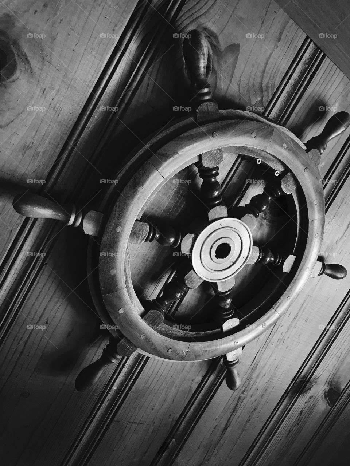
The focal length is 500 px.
The turned wooden handle seen at (196, 59) vs the metal hub cap seen at (221, 249), which is nearer the lens?
Answer: the turned wooden handle
how wide would u say the wheel outer ring segment seen at (153, 183) is
Report lengths in cm. No need to be exact.
Answer: 41 centimeters
I'm about to grab the metal hub cap seen at (221, 249). How wide is it in cm? No need to be exact.
Answer: 12 centimeters
Report the depth value at the wheel spoke seen at (155, 234). Report lengths in cm. No need to be exact.
Answer: 80 centimeters
